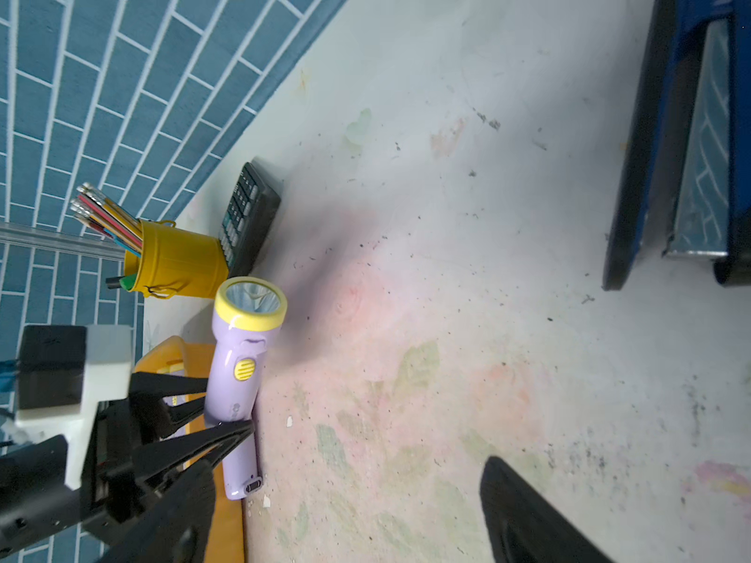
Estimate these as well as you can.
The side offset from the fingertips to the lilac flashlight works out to 0.05m left.
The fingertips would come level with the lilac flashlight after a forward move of 0.11m.
